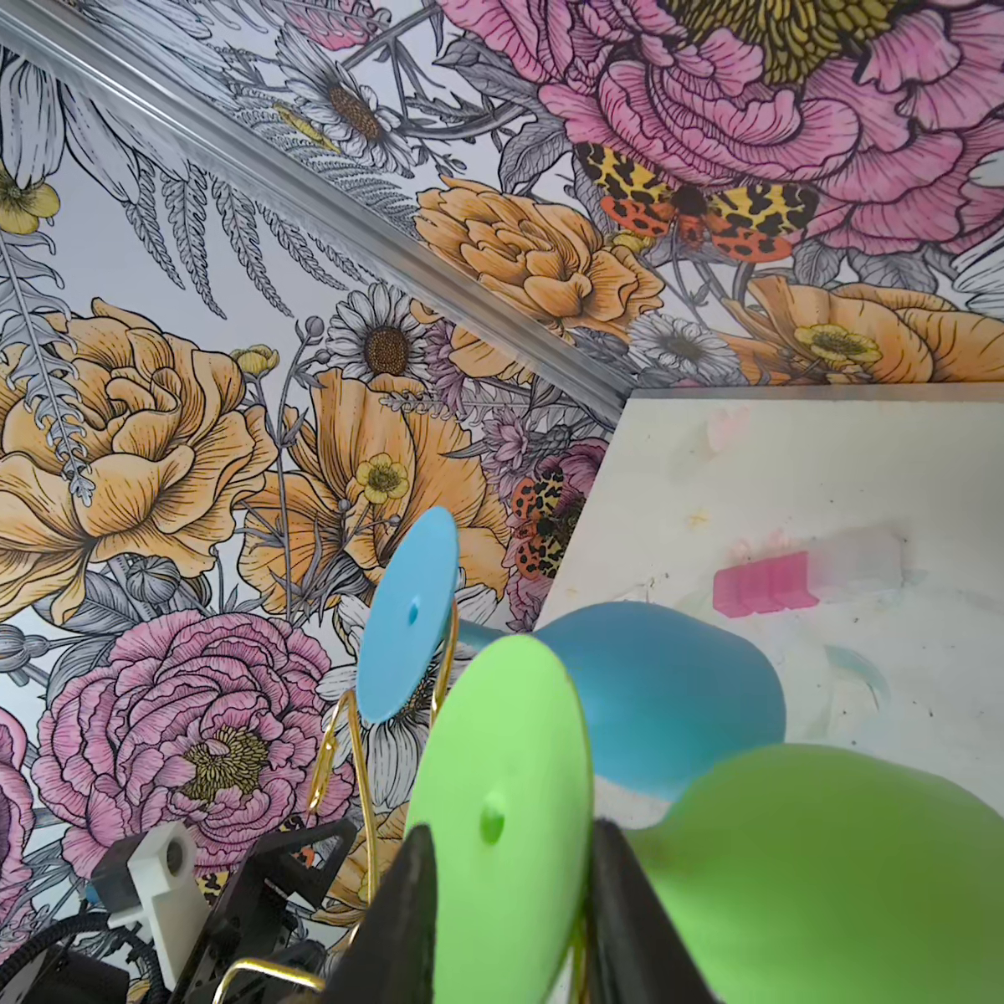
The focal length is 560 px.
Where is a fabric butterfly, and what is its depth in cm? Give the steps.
Position in the image: (746, 221)
Endpoints: (602, 189), (802, 229)
Span in pixels = √((802 - 602)² + (229 - 189)²) = 204 px
True span ≈ 13.8 cm
Distance = focal length · true span / span in pixels = 560 · 13.8 / 204 = 37.9 cm
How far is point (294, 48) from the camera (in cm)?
41.3
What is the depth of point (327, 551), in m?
0.69
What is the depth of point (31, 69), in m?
0.50
